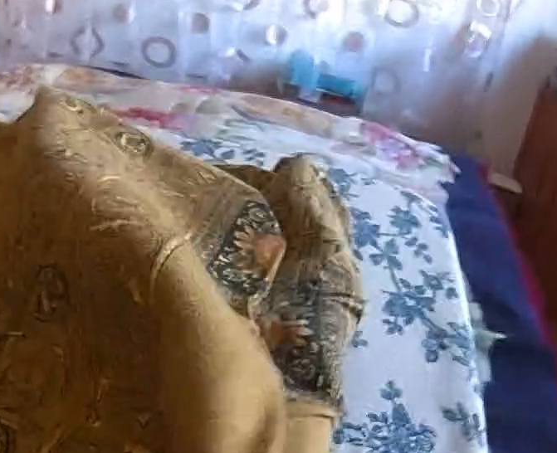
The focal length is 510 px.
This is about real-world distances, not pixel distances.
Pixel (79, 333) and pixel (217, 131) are 107.0cm apart.
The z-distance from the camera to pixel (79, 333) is 14.3cm.
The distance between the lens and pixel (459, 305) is 27.7cm.
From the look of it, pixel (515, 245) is 102.2cm from the camera.
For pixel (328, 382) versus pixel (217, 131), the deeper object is pixel (217, 131).
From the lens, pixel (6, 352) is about 14.4cm away.
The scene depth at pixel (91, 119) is 26.2cm.
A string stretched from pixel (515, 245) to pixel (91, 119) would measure 97.6cm.
